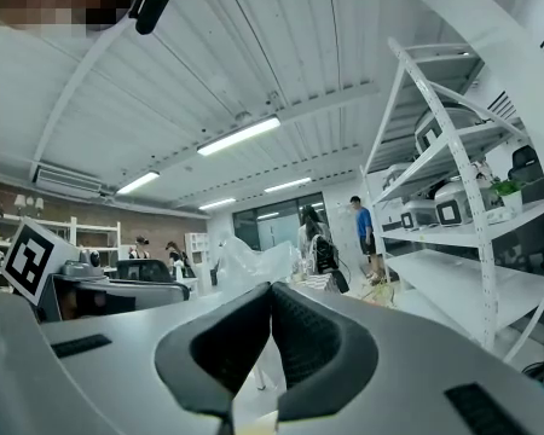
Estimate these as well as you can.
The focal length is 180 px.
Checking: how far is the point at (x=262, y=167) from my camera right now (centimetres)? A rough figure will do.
408 centimetres
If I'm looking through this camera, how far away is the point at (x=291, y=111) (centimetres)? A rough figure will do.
216 centimetres
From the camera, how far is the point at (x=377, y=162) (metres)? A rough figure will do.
1.89 metres
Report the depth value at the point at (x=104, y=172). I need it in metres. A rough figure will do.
2.80 metres
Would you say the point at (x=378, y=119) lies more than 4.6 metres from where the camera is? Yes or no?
no
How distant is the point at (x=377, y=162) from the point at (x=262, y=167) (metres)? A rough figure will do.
2.68 metres
